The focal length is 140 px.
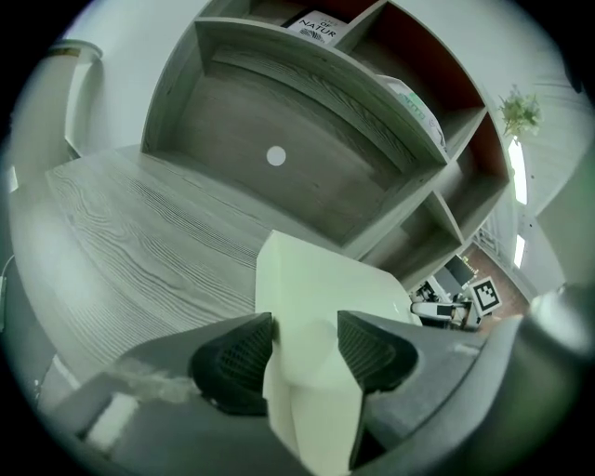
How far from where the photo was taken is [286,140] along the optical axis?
30.0 cm

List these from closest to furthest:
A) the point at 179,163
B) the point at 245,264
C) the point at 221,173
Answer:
the point at 245,264
the point at 179,163
the point at 221,173

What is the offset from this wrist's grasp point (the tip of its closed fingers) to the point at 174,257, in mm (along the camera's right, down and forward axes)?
(-165, -33, 27)

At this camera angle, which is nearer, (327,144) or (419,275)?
(327,144)

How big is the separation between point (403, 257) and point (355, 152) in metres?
0.41

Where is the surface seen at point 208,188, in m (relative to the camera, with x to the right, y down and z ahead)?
(-0.202, -0.114, 0.260)

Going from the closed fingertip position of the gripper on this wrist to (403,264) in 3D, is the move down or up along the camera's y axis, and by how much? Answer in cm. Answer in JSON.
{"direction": "down", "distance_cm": 3.5}

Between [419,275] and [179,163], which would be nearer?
[179,163]

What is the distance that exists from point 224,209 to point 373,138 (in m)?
0.37

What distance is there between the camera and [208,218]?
208 millimetres

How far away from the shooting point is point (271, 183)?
1.192 ft

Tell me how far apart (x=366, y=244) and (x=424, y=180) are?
19.6 centimetres

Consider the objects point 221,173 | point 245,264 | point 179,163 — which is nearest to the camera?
point 245,264

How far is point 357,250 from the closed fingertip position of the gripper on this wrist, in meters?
0.27

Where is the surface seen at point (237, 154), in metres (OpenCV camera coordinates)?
(-0.171, -0.229, 0.319)

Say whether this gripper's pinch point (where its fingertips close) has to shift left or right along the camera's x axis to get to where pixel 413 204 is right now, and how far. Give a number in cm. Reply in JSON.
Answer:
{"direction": "right", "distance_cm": 22.1}

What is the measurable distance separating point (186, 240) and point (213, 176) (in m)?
0.23

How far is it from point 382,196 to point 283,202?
28.4 centimetres

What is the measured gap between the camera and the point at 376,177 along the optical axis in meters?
0.33

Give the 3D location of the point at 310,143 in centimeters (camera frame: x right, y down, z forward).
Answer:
(2.0, -23.8, 30.1)

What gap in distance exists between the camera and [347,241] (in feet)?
1.35

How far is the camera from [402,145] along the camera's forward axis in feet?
0.87

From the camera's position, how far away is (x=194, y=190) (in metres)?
0.23

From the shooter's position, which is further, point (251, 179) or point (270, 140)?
point (251, 179)

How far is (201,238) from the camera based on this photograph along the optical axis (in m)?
0.18

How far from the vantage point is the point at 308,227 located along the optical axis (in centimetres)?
38.9

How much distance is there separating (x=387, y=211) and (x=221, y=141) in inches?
18.11
